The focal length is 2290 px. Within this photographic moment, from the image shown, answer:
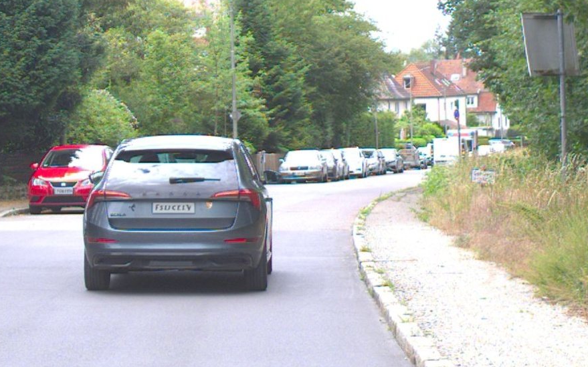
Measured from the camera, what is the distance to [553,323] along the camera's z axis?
16765mm

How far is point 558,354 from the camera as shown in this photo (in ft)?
47.5

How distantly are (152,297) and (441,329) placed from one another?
5.19 metres

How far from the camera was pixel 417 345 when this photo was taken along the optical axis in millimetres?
16186

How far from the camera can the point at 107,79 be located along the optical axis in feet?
198

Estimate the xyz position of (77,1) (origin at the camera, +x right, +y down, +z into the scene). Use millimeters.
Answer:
(-4841, -4049, 51176)

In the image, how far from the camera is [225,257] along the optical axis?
67.1 feet

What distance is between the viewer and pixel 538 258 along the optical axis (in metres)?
22.1

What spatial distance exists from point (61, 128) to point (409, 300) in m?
38.7

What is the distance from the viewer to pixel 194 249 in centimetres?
2048

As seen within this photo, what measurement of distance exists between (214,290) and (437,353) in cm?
762

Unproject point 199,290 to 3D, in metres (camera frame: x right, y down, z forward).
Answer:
(-0.91, 1.02, 22.08)

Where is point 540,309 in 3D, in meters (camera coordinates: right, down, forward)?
(1.95, 0.99, 18.29)

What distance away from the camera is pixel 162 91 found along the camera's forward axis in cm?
7442

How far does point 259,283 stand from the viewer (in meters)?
20.9

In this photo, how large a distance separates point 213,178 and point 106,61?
1542 inches
